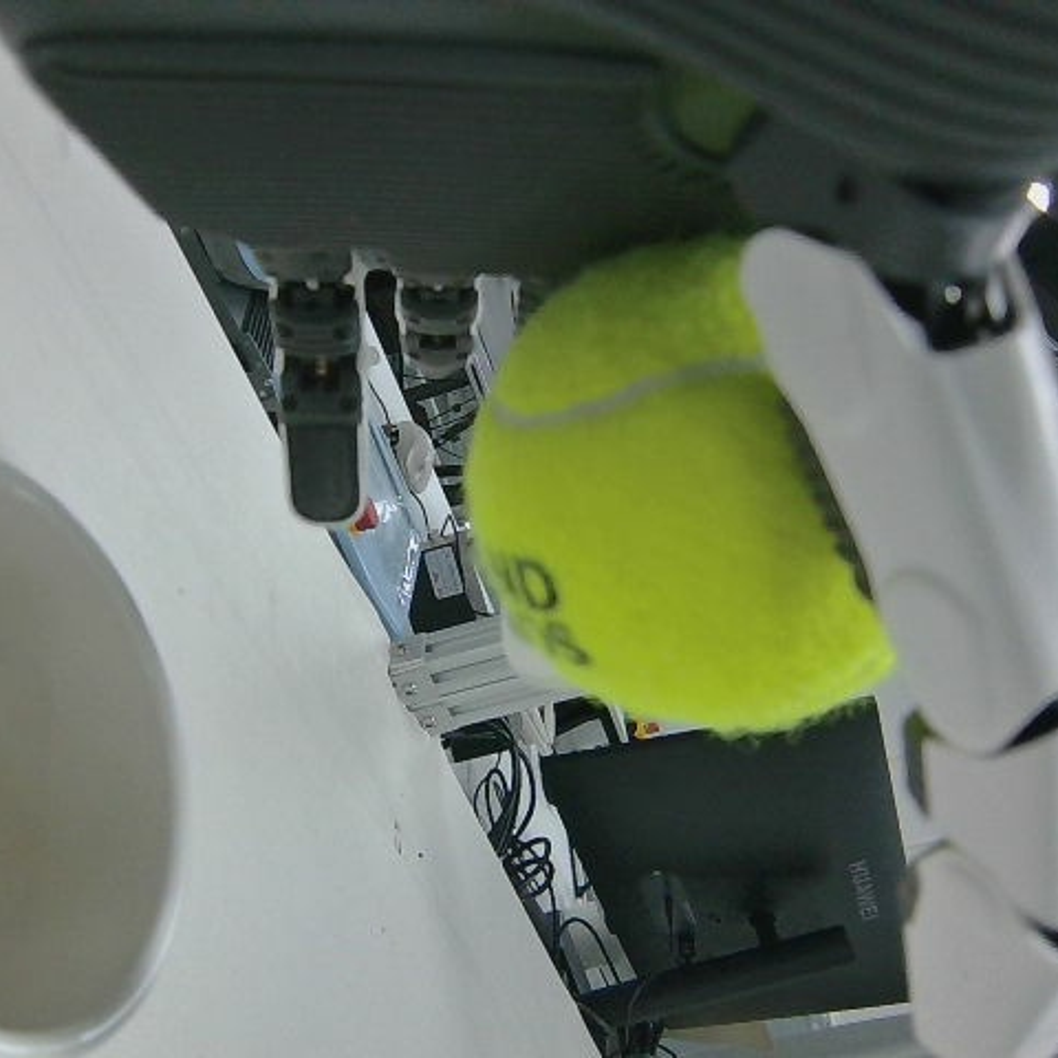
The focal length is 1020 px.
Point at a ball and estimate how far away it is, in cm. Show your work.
Position in the image: (662, 549)
Endpoints: (567, 285), (733, 733)
Size in the image = sqrt((733 - 567)^2 + (733 - 285)^2) = 478 px
Actual size ≈ 4.9 cm
Distance = focal length * actual size / size in the image = 1020 * 4.9 / 478 = 10.5 cm
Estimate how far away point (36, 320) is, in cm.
36.5
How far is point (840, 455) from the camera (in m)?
0.078
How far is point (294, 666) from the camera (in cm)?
50.2
